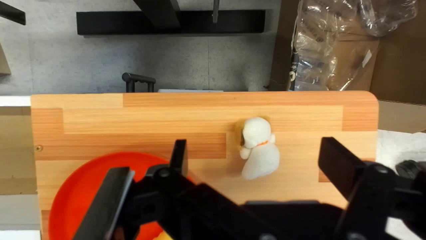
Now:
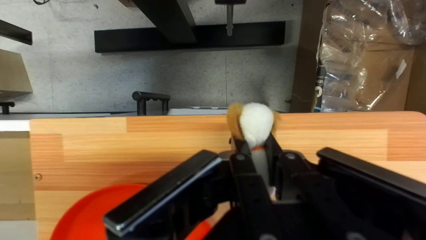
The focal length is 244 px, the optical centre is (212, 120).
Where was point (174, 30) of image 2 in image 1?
[158, 15]
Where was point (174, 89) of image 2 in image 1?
[158, 73]
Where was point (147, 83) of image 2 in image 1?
[131, 66]
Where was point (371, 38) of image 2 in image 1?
[342, 28]
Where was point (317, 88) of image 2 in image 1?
[291, 73]
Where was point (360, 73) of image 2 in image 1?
[332, 61]
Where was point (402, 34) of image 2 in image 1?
[369, 26]
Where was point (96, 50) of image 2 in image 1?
[79, 32]
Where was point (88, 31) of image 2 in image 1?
[69, 12]
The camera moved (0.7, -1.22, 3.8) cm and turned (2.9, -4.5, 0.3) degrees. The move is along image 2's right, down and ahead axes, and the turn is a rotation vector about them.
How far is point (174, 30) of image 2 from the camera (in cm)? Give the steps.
In image 1: (158, 15)
Lens distortion: small
Without the rotation = (158, 15) rotated by (-2.9, 4.5, -0.3) degrees = (178, 31)
Parallax in x = 178 - 174 = 4 px, too small to triangulate
Estimated depth ≈ 61.8 cm
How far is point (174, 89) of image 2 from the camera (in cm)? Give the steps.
In image 1: (158, 73)
Lens distortion: small
Without the rotation = (158, 73) rotated by (-2.9, 4.5, -0.3) degrees = (178, 86)
Parallax in x = 178 - 174 = 4 px, too small to triangulate
Estimated depth ≈ 81.5 cm
